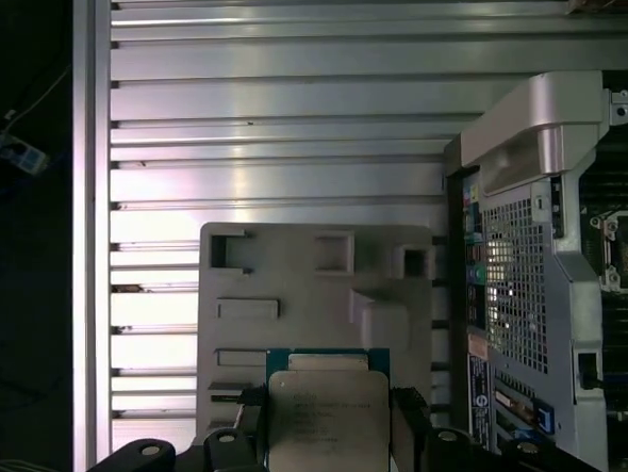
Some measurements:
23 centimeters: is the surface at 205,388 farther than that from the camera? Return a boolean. true
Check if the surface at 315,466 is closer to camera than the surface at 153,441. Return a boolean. false
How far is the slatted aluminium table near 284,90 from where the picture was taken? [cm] about 41.0 centimeters
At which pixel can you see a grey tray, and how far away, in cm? 315,292, 39.2 centimeters
